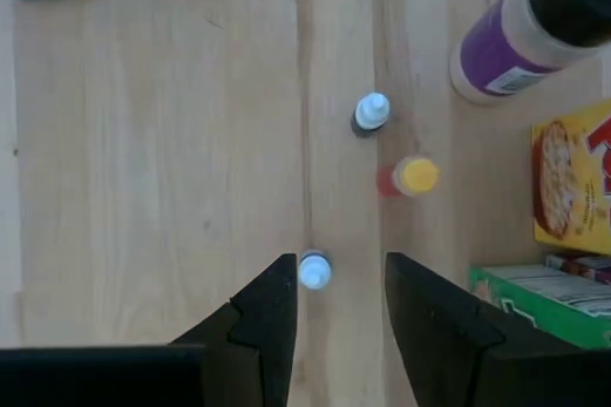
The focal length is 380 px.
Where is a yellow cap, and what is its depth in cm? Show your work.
Pixel: (419, 177)
Opposite edges: (403, 167), (435, 183)
Size in the image = sqrt((435 - 403)**2 + (183 - 167)**2) = 36 px
Actual size ~ 1.6 cm
Depth = focal length * actual size / size in the image = 380 * 1.6 / 36 = 16.9 cm
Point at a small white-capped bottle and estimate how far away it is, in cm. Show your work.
Pixel: (372, 109)
Opposite edges: (357, 102), (381, 126)
Size in the image = sqrt((381 - 357)**2 + (126 - 102)**2) = 34 px
Actual size ~ 1.7 cm
Depth = focal length * actual size / size in the image = 380 * 1.7 / 34 = 19.0 cm
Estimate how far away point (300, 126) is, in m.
0.238
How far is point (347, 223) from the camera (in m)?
0.238
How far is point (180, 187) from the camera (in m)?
0.242
